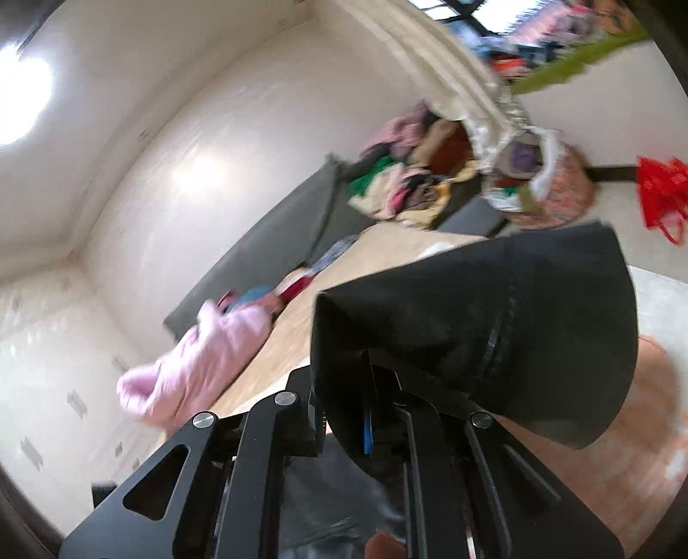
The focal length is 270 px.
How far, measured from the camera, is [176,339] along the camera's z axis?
85.43 inches

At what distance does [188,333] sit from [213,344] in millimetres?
341

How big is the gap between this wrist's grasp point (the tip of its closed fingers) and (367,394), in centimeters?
4.6

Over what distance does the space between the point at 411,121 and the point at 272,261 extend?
145.7cm

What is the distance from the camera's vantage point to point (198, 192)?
2.09 meters

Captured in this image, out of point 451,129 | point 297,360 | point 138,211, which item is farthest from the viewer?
point 138,211

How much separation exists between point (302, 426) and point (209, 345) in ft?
3.85

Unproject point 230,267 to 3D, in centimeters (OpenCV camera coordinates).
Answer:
(-95.5, -12.6, 209.9)

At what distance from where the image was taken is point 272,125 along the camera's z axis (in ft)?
6.54

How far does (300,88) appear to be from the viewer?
1.92 m

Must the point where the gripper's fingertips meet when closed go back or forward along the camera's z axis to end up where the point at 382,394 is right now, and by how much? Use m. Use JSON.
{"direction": "back", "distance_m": 0.045}

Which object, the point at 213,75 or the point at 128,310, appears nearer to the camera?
the point at 213,75

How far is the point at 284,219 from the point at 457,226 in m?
1.30

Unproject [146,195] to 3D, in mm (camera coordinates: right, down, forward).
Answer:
(-2024, -886, 2050)

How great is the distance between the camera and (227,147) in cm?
201.8

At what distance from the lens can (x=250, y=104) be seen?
1936mm

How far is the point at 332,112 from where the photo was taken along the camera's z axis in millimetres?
1986

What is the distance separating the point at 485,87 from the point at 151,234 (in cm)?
304.5

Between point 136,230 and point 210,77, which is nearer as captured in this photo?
point 210,77

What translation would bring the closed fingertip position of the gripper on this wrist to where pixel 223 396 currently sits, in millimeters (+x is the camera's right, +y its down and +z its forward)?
(-520, 462, 858)

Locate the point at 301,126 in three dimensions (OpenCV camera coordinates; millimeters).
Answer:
(-364, -1362, 2008)

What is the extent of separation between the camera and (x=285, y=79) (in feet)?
6.21

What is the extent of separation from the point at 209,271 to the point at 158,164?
128.6 cm

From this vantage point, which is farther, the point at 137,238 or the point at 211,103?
the point at 137,238

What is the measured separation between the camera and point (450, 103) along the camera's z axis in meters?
1.30

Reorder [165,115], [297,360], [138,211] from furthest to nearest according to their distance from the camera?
[138,211] → [165,115] → [297,360]

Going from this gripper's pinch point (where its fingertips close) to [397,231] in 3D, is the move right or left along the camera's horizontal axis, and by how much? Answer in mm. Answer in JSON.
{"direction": "right", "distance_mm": 245}
